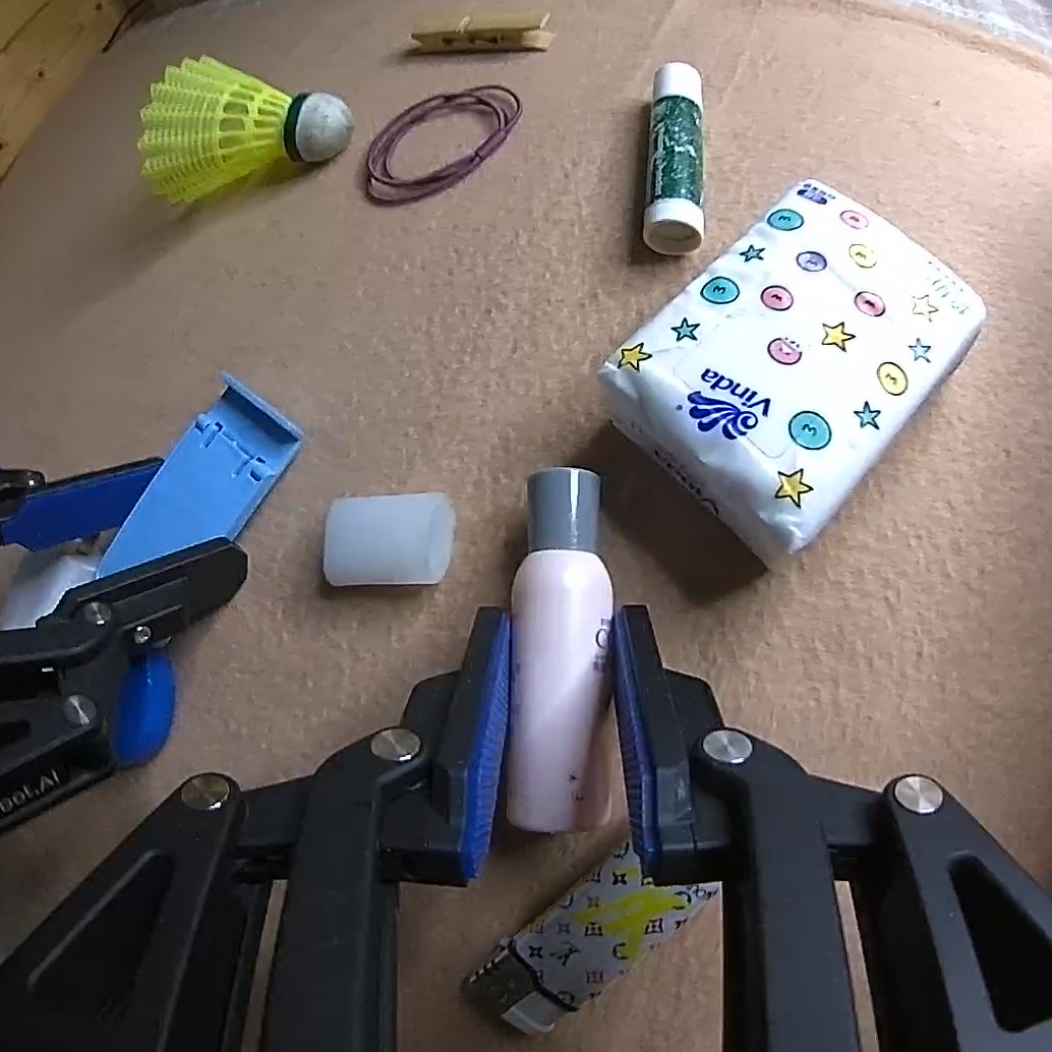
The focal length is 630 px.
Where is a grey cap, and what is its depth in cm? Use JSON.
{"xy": [565, 499], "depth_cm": 12.7}
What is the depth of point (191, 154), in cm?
18.2
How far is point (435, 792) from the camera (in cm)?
7.3
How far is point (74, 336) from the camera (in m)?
0.219
